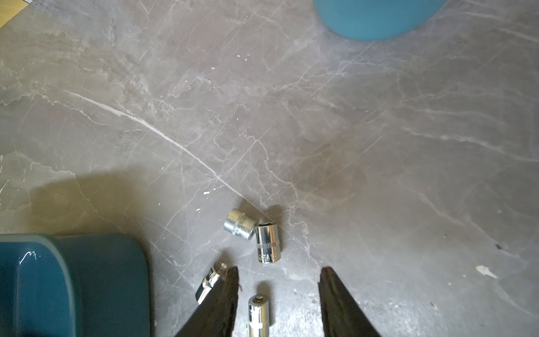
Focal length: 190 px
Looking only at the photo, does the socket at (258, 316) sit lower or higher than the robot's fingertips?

lower

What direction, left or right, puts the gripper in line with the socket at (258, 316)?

left

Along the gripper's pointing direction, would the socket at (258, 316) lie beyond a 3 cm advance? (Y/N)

N

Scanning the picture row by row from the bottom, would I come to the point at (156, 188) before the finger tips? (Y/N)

N

